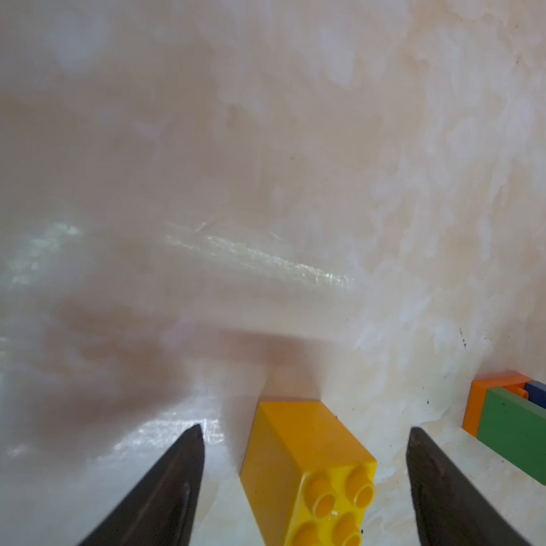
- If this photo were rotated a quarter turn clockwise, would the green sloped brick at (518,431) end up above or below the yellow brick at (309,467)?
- Below.
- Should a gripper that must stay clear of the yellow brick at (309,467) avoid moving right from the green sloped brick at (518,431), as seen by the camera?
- No.
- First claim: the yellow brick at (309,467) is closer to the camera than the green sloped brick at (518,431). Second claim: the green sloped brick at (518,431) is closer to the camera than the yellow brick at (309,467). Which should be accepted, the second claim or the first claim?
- The first claim.
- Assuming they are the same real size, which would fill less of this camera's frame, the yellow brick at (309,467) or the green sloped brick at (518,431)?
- The green sloped brick.
